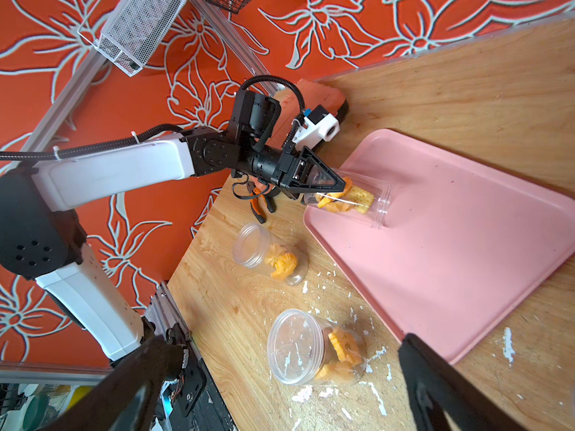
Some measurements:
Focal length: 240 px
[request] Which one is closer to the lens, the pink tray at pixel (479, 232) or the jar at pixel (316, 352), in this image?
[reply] The jar
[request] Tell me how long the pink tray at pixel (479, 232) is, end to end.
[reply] Approx. 31.4cm
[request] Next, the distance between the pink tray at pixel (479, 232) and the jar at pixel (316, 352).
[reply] Approx. 23.1cm
